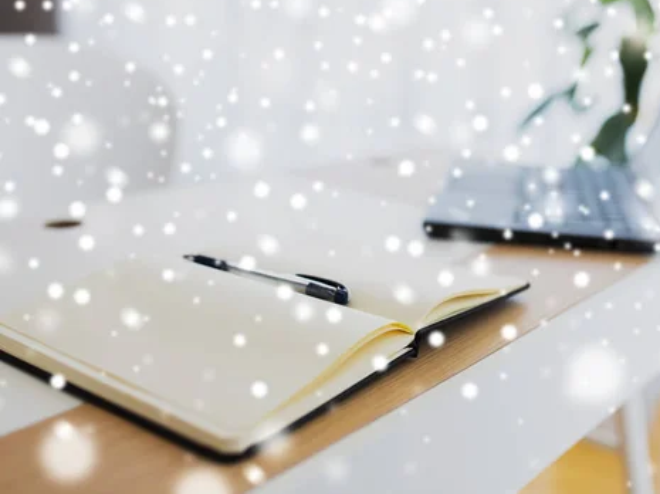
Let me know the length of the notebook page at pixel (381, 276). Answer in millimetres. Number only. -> 217
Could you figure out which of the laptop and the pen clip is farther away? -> laptop
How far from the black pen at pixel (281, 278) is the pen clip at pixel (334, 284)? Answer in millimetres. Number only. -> 38
